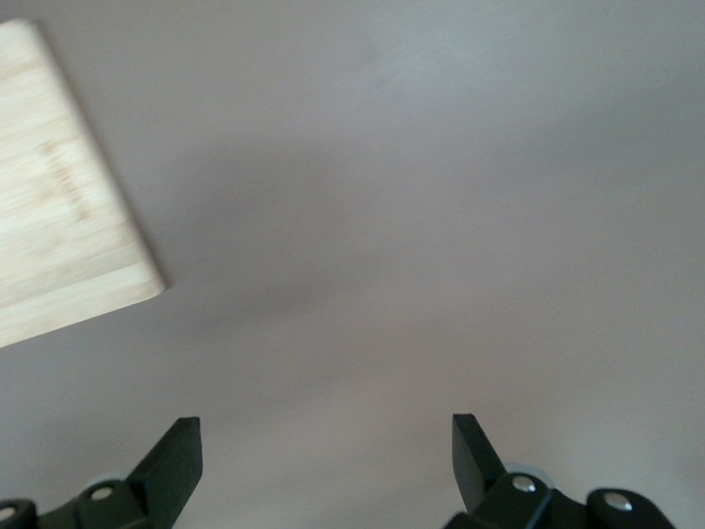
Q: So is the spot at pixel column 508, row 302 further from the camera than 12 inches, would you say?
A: Yes.
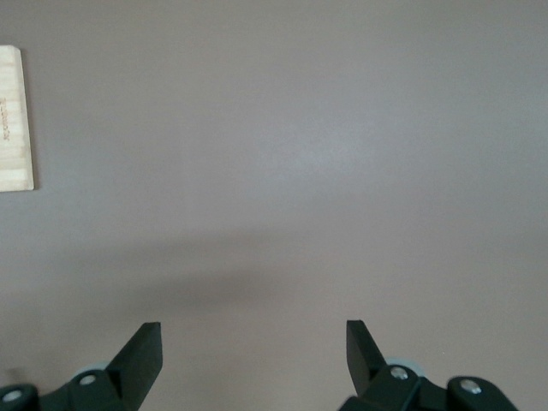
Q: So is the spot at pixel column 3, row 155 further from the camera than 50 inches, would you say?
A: No.
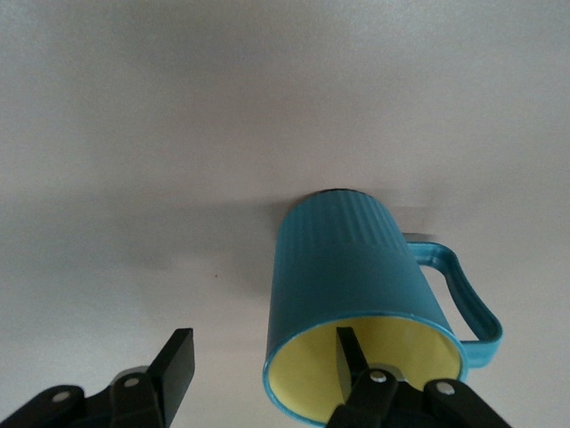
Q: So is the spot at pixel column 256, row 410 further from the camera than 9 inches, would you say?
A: Yes.
